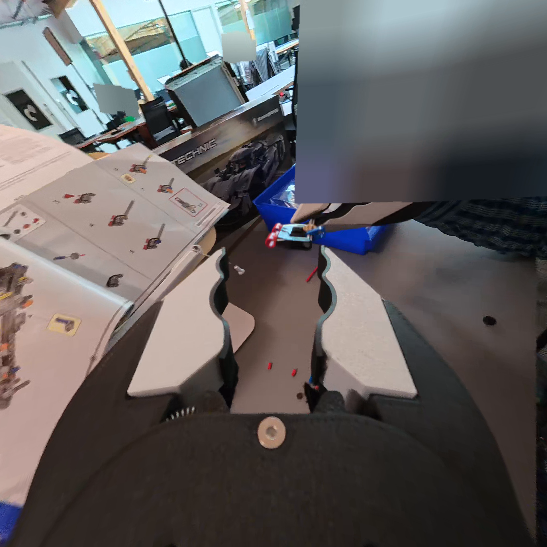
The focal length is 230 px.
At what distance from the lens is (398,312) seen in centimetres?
8.6

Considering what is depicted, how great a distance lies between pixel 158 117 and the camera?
3.333 metres

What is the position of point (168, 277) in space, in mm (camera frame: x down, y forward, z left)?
(6, 314, 144)

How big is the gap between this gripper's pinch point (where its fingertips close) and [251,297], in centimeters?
34.9

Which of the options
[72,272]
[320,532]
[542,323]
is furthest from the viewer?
[542,323]

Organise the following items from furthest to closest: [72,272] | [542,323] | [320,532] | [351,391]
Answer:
1. [542,323]
2. [72,272]
3. [351,391]
4. [320,532]

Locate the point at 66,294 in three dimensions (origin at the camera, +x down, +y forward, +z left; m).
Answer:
(0.022, 0.233, 0.211)

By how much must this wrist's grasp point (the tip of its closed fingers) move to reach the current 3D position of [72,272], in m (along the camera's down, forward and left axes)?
(0.014, 0.127, 0.244)

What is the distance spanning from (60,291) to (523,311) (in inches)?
22.83

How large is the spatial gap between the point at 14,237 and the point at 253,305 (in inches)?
13.81

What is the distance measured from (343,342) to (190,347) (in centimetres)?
4.9

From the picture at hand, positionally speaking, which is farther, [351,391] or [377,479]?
[351,391]

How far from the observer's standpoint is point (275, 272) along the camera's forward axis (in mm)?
524

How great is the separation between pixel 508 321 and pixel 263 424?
0.431 metres

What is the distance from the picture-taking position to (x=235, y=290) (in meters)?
0.520

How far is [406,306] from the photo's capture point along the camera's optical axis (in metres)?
0.380

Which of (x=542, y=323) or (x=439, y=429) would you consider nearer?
(x=439, y=429)

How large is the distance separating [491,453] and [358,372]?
1.17 inches

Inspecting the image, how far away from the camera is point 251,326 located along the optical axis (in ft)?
1.430

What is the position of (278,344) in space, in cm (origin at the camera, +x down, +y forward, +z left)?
(12.4, 39.9, -0.9)

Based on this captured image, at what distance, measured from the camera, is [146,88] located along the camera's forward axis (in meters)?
4.941

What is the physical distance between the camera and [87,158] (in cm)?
34.5

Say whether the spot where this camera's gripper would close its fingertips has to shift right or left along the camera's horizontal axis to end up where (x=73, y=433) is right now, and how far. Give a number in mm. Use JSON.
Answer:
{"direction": "left", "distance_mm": 46}

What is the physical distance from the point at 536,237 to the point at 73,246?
1.978ft

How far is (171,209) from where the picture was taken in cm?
37.0

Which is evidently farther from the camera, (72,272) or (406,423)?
(72,272)

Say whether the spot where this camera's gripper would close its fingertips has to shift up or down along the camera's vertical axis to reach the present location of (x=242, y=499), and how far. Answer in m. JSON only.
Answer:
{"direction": "down", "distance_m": 0.055}
